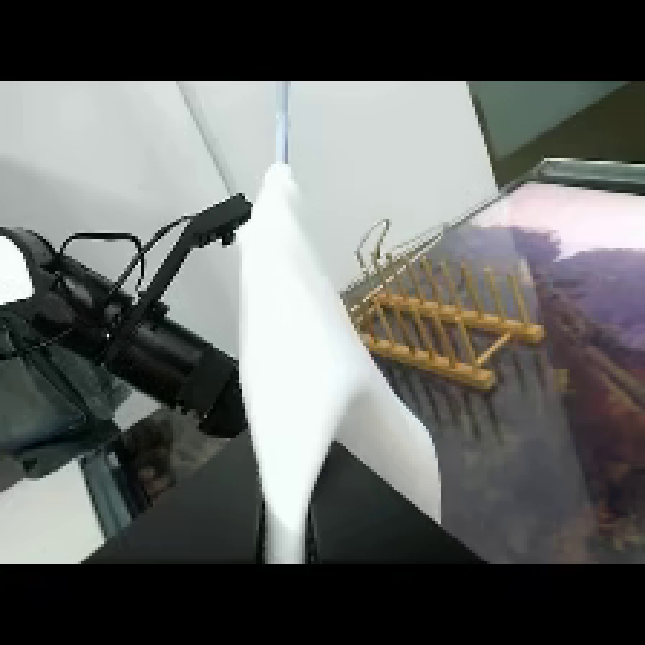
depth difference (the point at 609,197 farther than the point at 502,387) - 345 millimeters
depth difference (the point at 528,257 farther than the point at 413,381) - 175 millimeters
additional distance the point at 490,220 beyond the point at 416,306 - 196 millimeters
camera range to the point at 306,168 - 1246 millimeters
